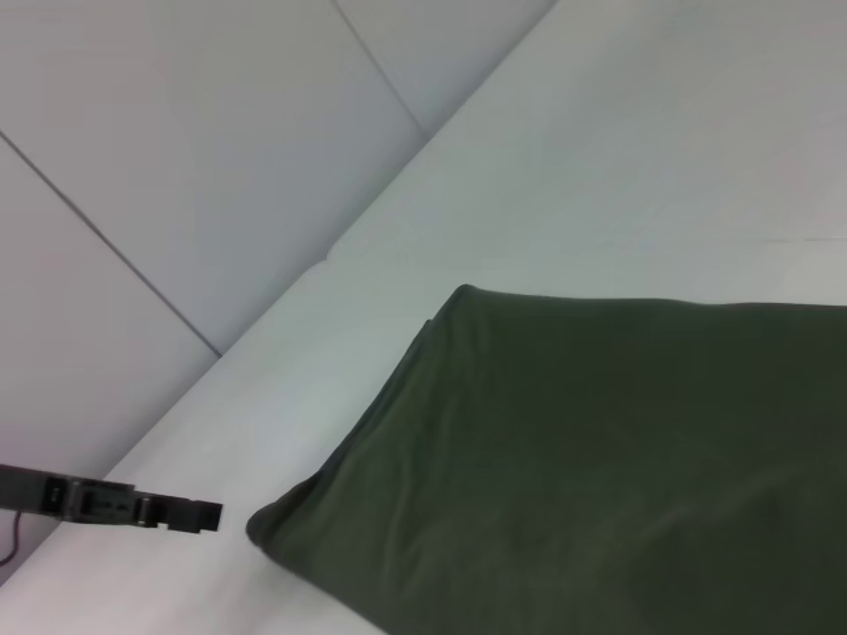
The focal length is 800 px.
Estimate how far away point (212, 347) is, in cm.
90.2
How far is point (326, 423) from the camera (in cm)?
62.8
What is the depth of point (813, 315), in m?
0.403
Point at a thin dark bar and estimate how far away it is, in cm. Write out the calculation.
Location: (133, 507)
Edges: (105, 524), (112, 482)
Apparent size = √((112 − 105)² + (524 − 482)²) = 43 px
Actual size ≈ 2.3 cm
Distance from the camera = focal length × actual size / apparent size = 800 × 2.3 / 43 = 42.8 cm
